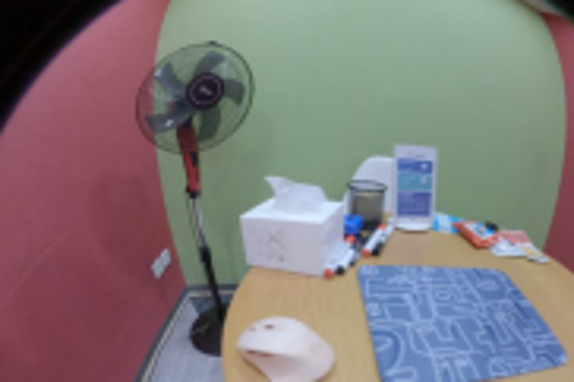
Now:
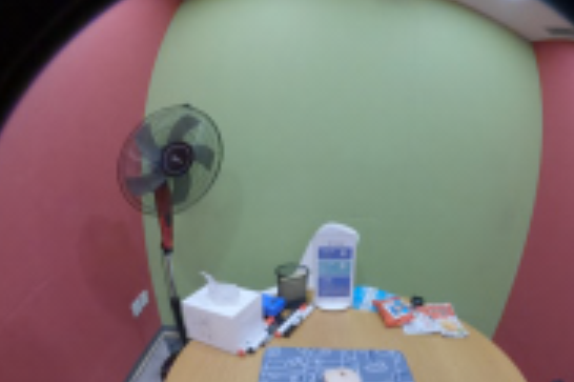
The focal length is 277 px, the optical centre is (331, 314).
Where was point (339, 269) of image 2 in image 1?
[420, 184]
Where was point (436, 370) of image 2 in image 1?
[540, 291]
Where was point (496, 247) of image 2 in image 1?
[534, 190]
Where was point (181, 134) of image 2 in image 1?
[207, 69]
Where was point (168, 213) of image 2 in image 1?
[194, 151]
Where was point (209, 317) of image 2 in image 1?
[284, 229]
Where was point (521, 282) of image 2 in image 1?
[558, 227]
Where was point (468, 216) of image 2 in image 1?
[506, 157]
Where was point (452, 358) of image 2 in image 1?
[546, 281]
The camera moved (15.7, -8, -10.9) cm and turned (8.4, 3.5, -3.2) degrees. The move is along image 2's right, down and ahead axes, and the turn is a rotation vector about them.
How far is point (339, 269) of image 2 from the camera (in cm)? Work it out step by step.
Match in image 1: (420, 184)
Lens distortion: too large to triangulate
Estimated depth ≈ 70.0 cm
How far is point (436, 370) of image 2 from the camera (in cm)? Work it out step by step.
Match in image 1: (540, 291)
Lens distortion: too large to triangulate
Estimated depth ≈ 56.2 cm
